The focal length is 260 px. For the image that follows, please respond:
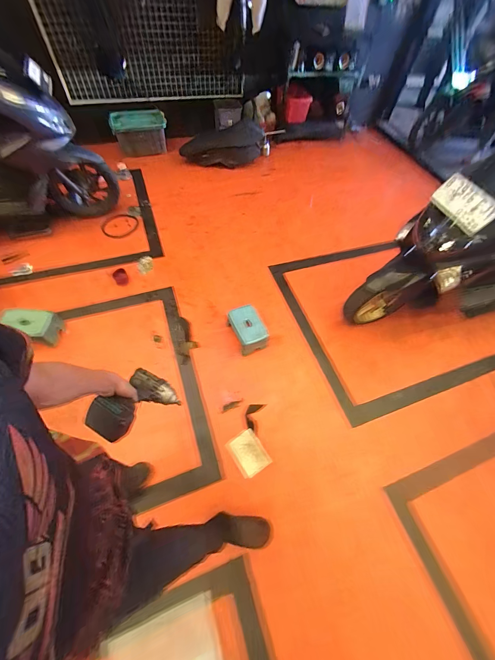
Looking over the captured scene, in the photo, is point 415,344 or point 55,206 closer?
point 415,344

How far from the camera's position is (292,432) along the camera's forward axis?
4.797 ft

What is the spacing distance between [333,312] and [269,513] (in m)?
1.30

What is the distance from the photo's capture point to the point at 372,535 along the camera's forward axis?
1217mm

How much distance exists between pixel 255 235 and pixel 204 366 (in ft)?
4.22

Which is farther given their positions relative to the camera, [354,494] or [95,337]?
[95,337]

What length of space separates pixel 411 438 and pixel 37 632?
5.396 ft

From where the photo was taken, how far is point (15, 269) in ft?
5.87

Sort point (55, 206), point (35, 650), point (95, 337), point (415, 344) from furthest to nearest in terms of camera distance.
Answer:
point (55, 206) → point (415, 344) → point (95, 337) → point (35, 650)

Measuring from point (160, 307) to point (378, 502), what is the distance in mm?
1673

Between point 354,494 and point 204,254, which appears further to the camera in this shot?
point 204,254

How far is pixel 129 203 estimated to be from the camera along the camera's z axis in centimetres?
220.5

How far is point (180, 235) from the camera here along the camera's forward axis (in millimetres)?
2154

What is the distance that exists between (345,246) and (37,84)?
7.454 feet

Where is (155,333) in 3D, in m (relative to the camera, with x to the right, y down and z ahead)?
(-0.595, 0.021, 1.674)

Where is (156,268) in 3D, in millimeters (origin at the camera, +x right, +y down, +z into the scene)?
(-683, -464, 1951)

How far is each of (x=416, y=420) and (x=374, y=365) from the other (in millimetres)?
388

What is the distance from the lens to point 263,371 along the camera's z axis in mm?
1596

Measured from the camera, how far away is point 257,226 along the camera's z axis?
7.621ft

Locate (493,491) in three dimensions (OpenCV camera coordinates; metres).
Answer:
(1.260, 0.825, 1.334)

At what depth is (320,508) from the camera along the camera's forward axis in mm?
1269

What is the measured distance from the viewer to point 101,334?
1.65 meters

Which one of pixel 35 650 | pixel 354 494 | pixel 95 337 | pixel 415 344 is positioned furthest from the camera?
pixel 415 344
